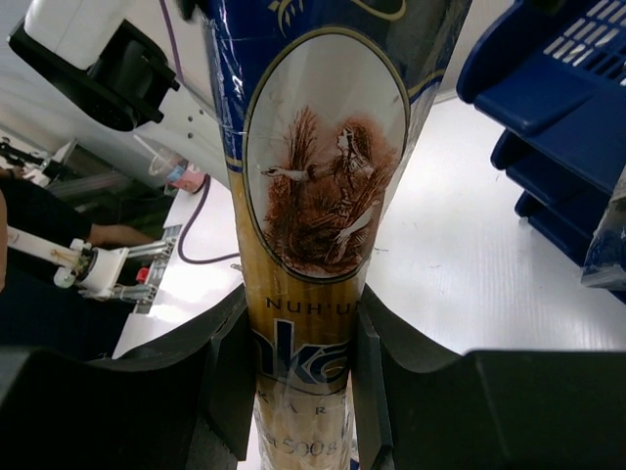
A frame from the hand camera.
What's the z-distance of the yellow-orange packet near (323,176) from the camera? 8.6 cm
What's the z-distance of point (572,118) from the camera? 26.7 cm
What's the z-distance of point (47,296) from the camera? 90.0 cm
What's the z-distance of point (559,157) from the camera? 25.9 cm
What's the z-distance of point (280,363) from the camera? 11.3 cm
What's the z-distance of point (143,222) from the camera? 293.3 cm
